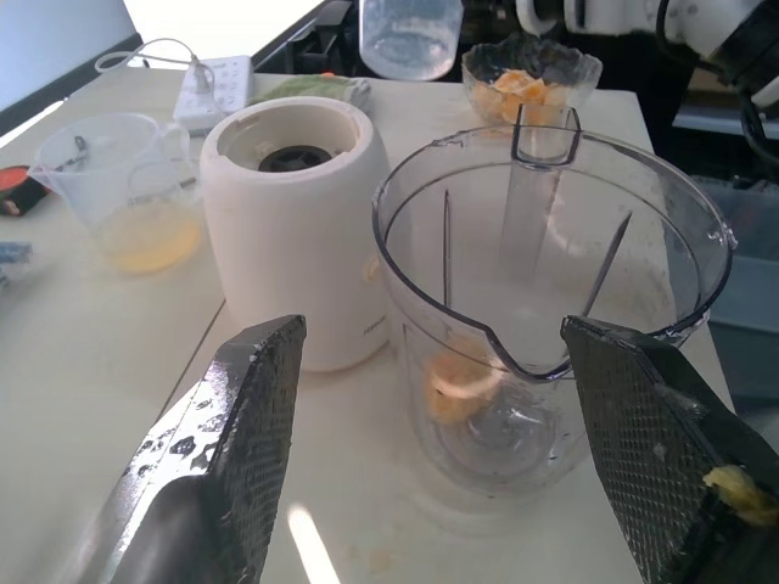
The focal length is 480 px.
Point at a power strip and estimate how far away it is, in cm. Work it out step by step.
Position in the image: (196, 112)
Edge pixels: (178, 99), (252, 91)
Size in pixels = √((252 − 178)² + (99 − 91)²) = 74 px
True size ≈ 9.3 cm
Depth = focal length × true size ÷ size in pixels = 480 × 9.3 ÷ 74 = 60.3 cm
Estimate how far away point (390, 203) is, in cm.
20.1
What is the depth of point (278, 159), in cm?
30.3
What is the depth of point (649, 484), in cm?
6.9
